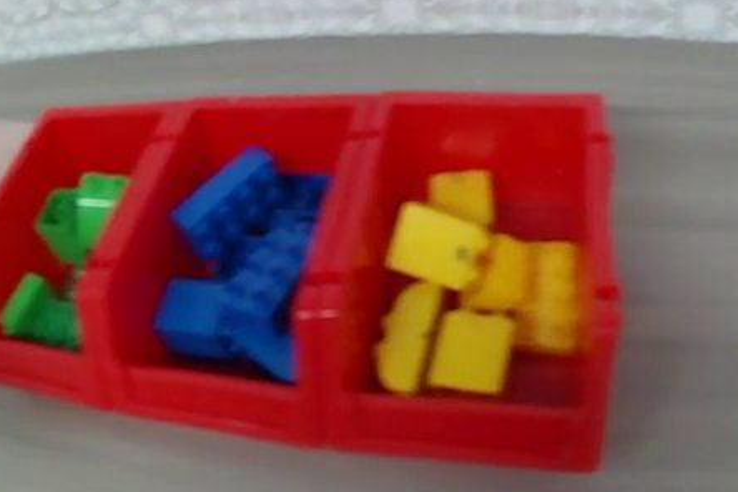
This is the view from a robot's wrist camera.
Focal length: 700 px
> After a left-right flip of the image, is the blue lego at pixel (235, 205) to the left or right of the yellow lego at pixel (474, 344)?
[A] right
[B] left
A
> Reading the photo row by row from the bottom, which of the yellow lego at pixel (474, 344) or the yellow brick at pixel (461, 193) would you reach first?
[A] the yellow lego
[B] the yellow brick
A
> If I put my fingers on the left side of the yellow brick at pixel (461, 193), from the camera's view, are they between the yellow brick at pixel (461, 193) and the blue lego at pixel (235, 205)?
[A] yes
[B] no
A
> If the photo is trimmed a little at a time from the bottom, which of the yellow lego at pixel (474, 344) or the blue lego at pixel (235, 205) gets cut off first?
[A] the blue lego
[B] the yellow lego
B
